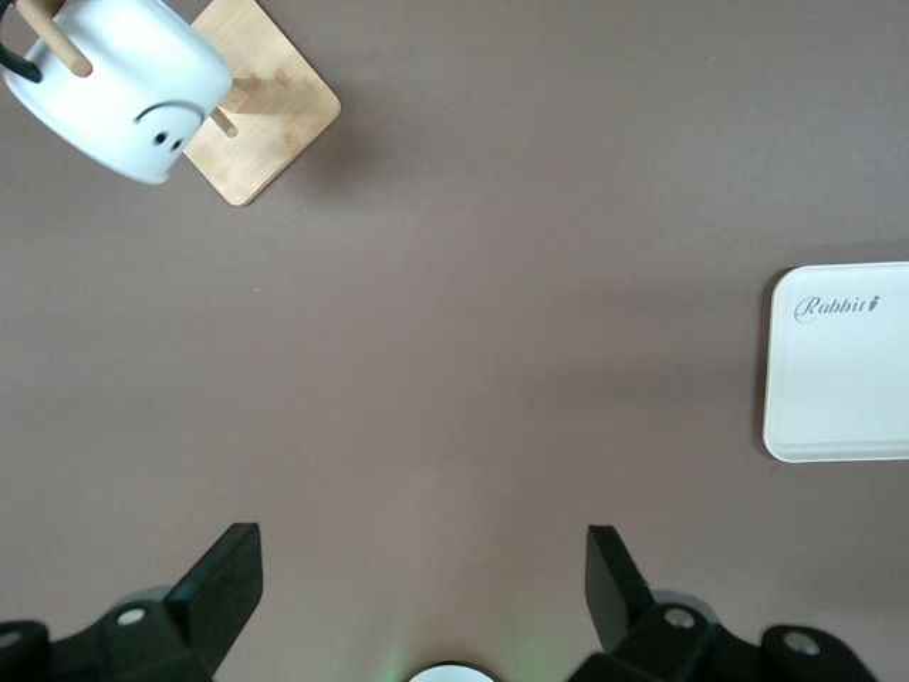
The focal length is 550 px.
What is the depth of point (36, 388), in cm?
65.1
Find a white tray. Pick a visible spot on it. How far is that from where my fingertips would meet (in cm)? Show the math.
Where the fingertips would meet: pixel (424, 555), depth ~ 16.4 cm
White tray: pixel (838, 365), depth ~ 59.9 cm
Forward = object depth - fingertip depth = 59.9 - 16.4 = 43.5 cm
Right of the fingertips ~ 42.7 cm
Down from the fingertips ~ -4.2 cm
Distance = sqrt(forward**2 + right**2 + down**2) = sqrt(43.5**2 + 42.7**2 + (-4.2)**2) = 61.1 cm
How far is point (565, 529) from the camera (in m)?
0.66
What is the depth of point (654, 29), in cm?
54.5
